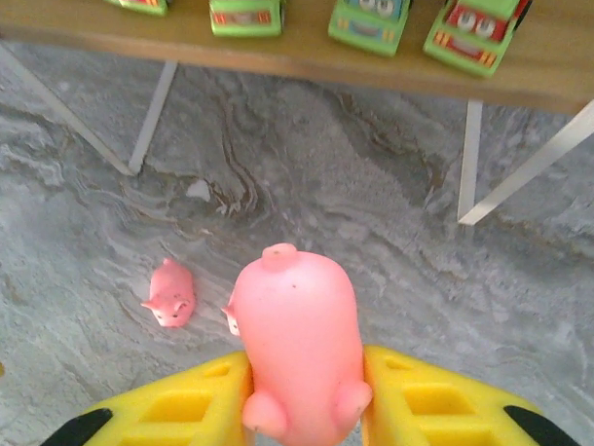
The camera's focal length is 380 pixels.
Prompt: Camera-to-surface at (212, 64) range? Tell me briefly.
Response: Close to 175 mm.

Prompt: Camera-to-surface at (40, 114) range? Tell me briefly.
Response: Close to 358 mm.

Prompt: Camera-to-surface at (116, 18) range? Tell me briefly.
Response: Close to 176 mm.

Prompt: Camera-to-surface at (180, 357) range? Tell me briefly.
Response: Close to 285 mm.

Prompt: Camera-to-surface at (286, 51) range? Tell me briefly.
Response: Close to 163 mm.

